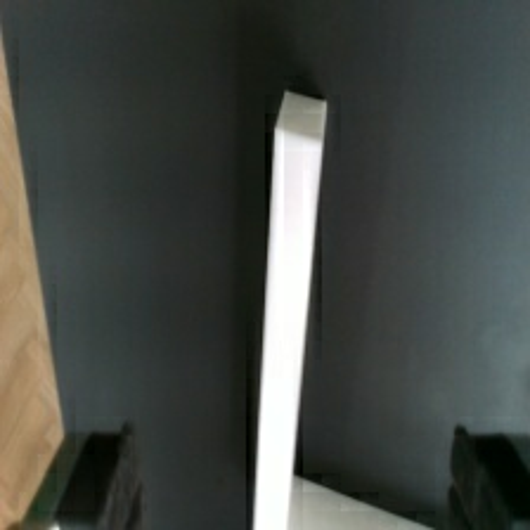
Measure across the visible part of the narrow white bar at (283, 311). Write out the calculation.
Physical span ≈ 2.0 cm
Opposite edges: (266, 310), (306, 314)
Span in the image = √((306 - 266)² + (314 - 310)²) = 40 px
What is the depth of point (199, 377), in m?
0.252
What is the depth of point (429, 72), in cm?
16.9
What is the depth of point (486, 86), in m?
0.167
